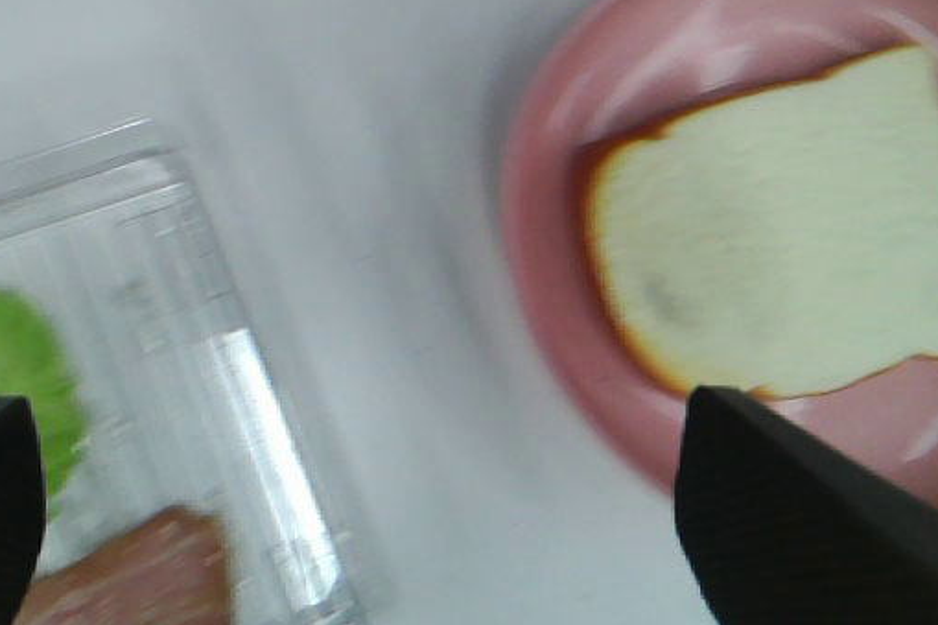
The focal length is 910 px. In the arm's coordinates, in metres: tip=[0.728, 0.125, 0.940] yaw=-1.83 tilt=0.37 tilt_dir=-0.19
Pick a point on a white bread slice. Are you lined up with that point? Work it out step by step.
White bread slice: at (769, 231)
Spot straight below the gripper: (359, 309)
Error right in the image ≈ 0.135 m
Error up in the image ≈ 0.031 m
Image right, in the arm's axes = (cos(yaw), sin(yaw)) = (cos(-1.83), sin(-1.83)) = (-0.256, -0.967)
Image up, in the arm's axes = (-sin(yaw), cos(yaw)) = (0.967, -0.256)
Move = error right · image right + error up · image up = 0.135 · (-0.256, -0.967) + 0.031 · (0.967, -0.256) = (-0.005, -0.138) m
Target = tip + move = (0.728, 0.125) + (-0.005, -0.138) = (0.723, -0.013) m
Distance to move = √((-0.005)² + (-0.138)²) = 0.138 m
Lined up (within 0.02 m)? 0.138 ≥ 0.02, so no
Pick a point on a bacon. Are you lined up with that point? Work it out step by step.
Bacon: at (146, 600)
Spot straight below the gripper: (359, 309)
Error right in the image ≈ -0.073 m
Error up in the image ≈ -0.103 m
Image right, in the arm's axes = (cos(yaw), sin(yaw)) = (cos(-1.83), sin(-1.83)) = (-0.256, -0.967)
Image up, in the arm's axes = (-sin(yaw), cos(yaw)) = (0.967, -0.256)
Move = error right · image right + error up · image up = -0.073 · (-0.256, -0.967) + (-0.103) · (0.967, -0.256) = (-0.081, 0.097) m
Target = tip + move = (0.728, 0.125) + (-0.081, 0.097) = (0.647, 0.222) m
Distance to move = √((-0.081)² + 0.097²) = 0.126 m
Lined up (within 0.02 m)? 0.126 ≥ 0.02, so no
